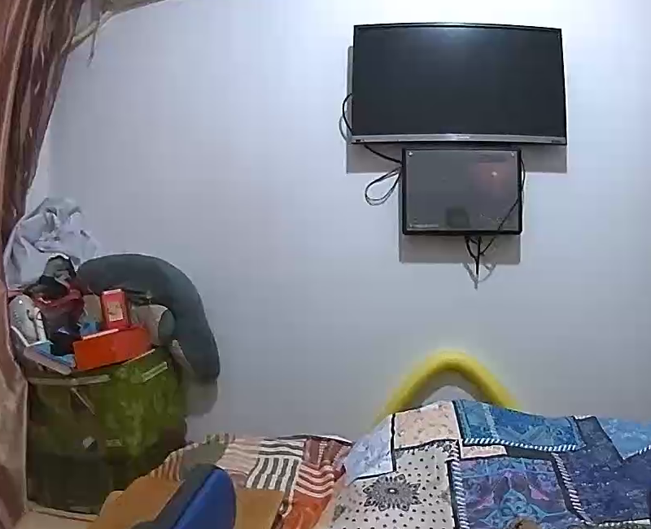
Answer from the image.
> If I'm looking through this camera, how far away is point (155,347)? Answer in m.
1.65
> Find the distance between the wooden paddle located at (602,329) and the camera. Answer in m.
Not found.
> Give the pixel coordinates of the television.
(456,84)
